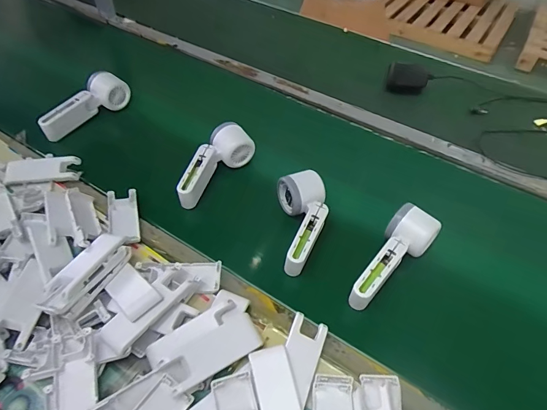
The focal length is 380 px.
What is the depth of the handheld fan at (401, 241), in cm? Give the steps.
Opposite edges: (425, 212), (353, 309)
Physical span ~ 15.6 cm
Span in the image = sqrt((425 - 353)**2 + (309 - 212)**2) = 121 px
Distance = focal length * physical span / span in the image = 380 * 15.6 / 121 = 49.0 cm
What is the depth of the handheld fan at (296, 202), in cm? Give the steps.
Opposite edges: (290, 173), (299, 274)
Physical span ~ 13.9 cm
Span in the image = sqrt((299 - 290)**2 + (274 - 173)**2) = 101 px
Distance = focal length * physical span / span in the image = 380 * 13.9 / 101 = 52.3 cm
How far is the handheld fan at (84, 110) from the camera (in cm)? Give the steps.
Opposite edges: (38, 125), (125, 82)
Physical span ~ 17.9 cm
Span in the image = sqrt((125 - 38)**2 + (125 - 82)**2) = 97 px
Distance = focal length * physical span / span in the image = 380 * 17.9 / 97 = 70.1 cm
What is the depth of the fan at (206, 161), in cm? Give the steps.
Opposite edges: (176, 192), (247, 133)
Physical span ~ 14.4 cm
Span in the image = sqrt((247 - 176)**2 + (192 - 133)**2) = 92 px
Distance = focal length * physical span / span in the image = 380 * 14.4 / 92 = 59.5 cm
